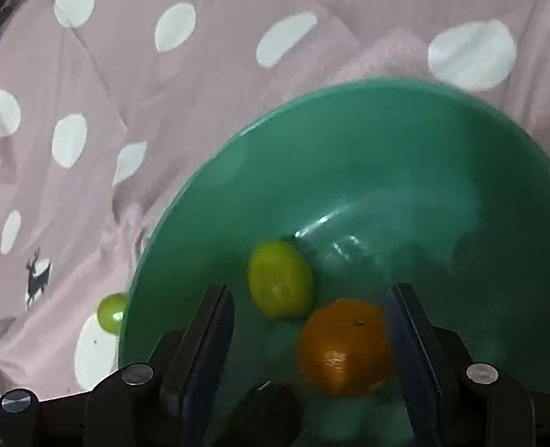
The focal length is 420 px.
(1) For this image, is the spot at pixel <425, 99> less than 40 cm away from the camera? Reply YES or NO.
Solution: YES
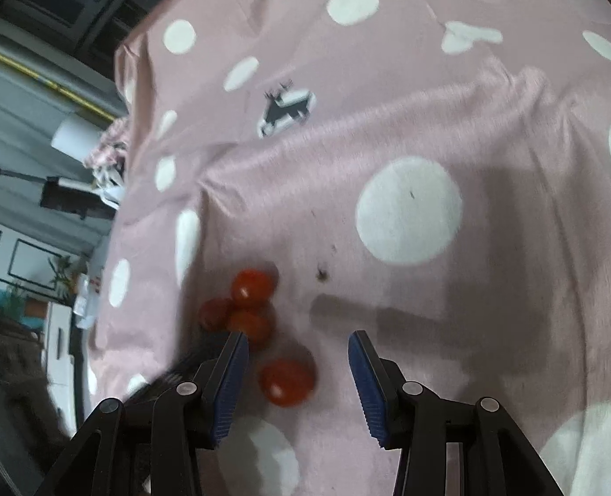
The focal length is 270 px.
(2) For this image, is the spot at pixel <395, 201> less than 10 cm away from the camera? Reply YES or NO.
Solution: NO
